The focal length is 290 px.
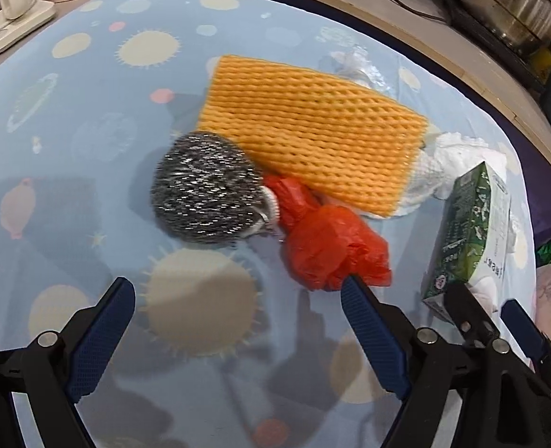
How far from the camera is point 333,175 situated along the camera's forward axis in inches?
6.55

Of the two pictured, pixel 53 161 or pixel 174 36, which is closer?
pixel 53 161

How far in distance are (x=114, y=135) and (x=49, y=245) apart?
0.091 meters

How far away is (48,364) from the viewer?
0.053 meters

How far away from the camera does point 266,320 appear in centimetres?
15.7

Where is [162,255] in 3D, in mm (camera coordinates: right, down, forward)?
(-63, 18, 156)

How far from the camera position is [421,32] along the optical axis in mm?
331

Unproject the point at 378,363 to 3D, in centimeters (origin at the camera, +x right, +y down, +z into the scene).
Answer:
(3.5, 4.7, 8.5)

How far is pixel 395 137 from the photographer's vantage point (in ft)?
0.514

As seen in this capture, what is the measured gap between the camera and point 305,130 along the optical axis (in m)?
0.165

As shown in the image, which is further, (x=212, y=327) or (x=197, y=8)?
(x=197, y=8)

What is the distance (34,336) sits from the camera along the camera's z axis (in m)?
0.115

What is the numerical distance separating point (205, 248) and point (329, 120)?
0.338ft

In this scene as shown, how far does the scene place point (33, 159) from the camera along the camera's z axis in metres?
0.153

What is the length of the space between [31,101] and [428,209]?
357 mm

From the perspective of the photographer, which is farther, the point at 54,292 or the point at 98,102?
the point at 98,102

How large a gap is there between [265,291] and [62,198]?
5.59 inches

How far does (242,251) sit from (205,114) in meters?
0.084

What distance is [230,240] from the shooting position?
6.68 inches

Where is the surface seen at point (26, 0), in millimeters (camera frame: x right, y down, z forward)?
(-363, -331, 210)

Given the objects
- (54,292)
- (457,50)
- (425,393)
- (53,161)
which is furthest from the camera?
(457,50)

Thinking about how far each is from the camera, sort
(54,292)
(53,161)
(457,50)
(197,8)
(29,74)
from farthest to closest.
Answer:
1. (457,50)
2. (197,8)
3. (29,74)
4. (53,161)
5. (54,292)

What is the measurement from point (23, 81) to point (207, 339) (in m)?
0.286
